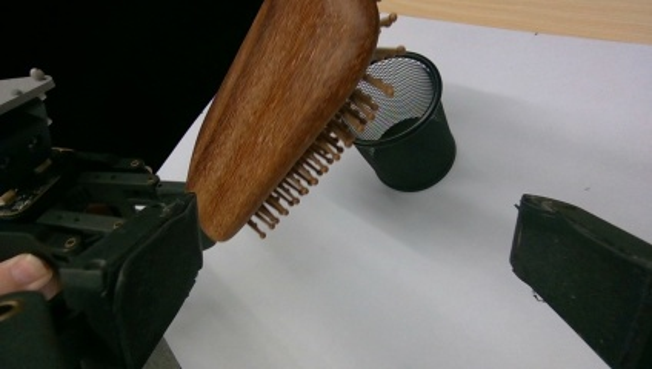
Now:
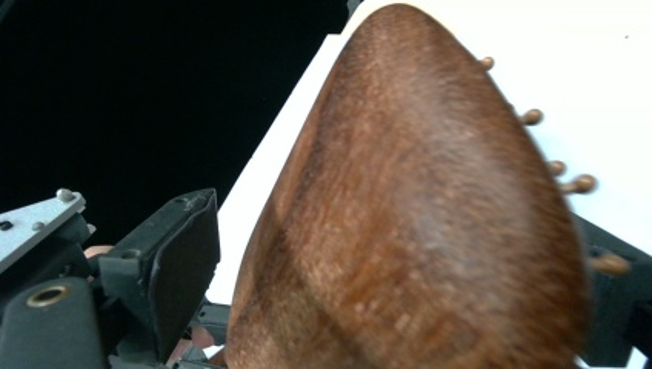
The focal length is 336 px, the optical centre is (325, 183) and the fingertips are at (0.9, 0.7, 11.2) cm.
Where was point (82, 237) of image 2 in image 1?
[46, 120]
